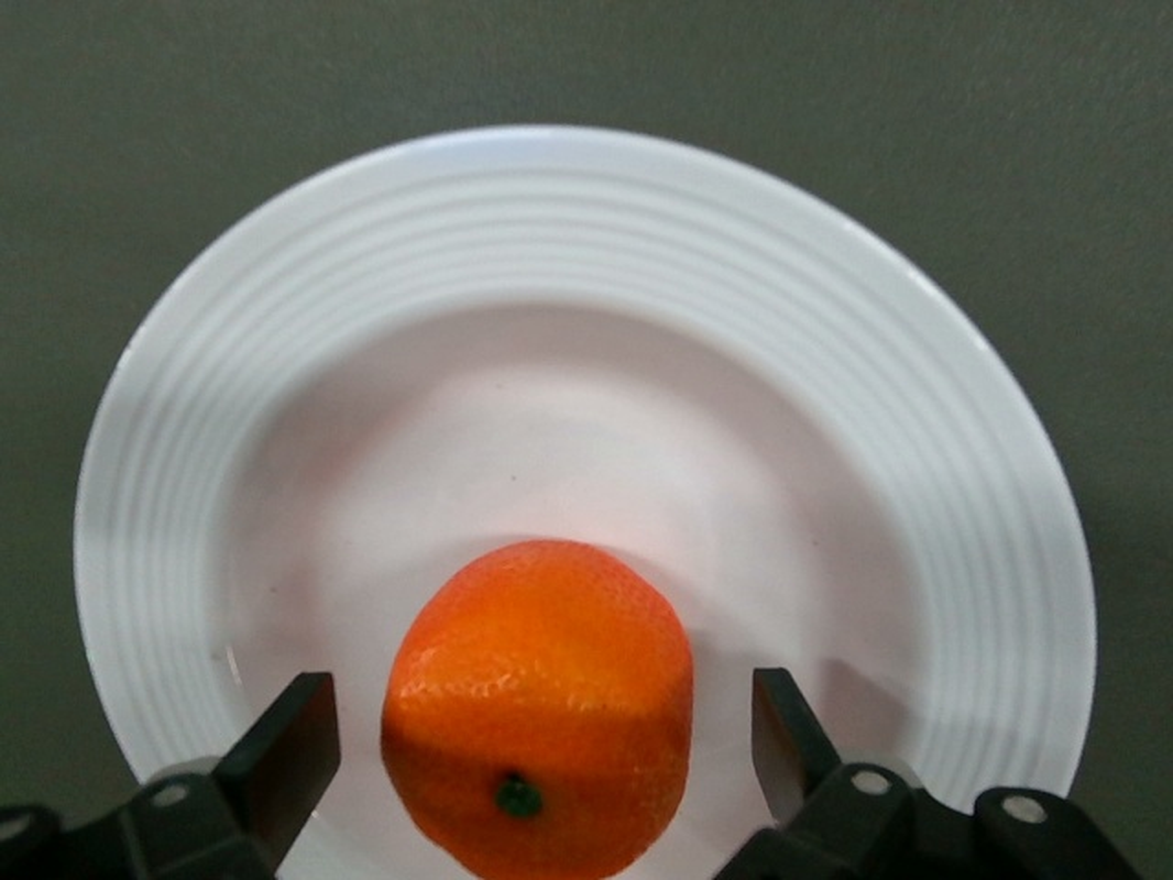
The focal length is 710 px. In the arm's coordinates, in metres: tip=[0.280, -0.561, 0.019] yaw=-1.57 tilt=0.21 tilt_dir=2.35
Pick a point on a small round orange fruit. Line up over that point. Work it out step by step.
Small round orange fruit: pixel (539, 708)
Spot straight below the gripper: (547, 716)
Gap right in the picture ≈ 0.006 m
Gap up in the picture ≈ 0.022 m
Picture right, in the arm's axes = (cos(yaw), sin(yaw)) = (cos(-1.57), sin(-1.57)) = (0.001, -1.000)
Picture up, in the arm's axes = (-sin(yaw), cos(yaw)) = (1.000, 0.001)
Move = gap right · picture right + gap up · picture up = 0.006 · (0.001, -1.000) + 0.022 · (1.000, 0.001) = (0.022, -0.006) m
Target = tip + move = (0.280, -0.561) + (0.022, -0.006) = (0.302, -0.567) m
Distance to move = √(0.022² + (-0.006)²) = 0.023 m
Lined up before moving (within 0.02 m)? 0.023 ≥ 0.02, so no
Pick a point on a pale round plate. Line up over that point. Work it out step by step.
Pale round plate: pixel (587, 241)
Spot straight below the gripper: (547, 716)
Gap right in the picture ≈ 0.013 m
Gap up in the picture ≈ 0.105 m
Picture right, in the arm's axes = (cos(yaw), sin(yaw)) = (cos(-1.57), sin(-1.57)) = (0.001, -1.000)
Picture up, in the arm's axes = (-sin(yaw), cos(yaw)) = (1.000, 0.001)
Move = gap right · picture right + gap up · picture up = 0.013 · (0.001, -1.000) + 0.105 · (1.000, 0.001) = (0.105, -0.013) m
Target = tip + move = (0.280, -0.561) + (0.105, -0.013) = (0.385, -0.574) m
Distance to move = √(0.105² + (-0.013)²) = 0.106 m
Lined up before moving (within 0.02 m)? 0.106 ≥ 0.02, so no
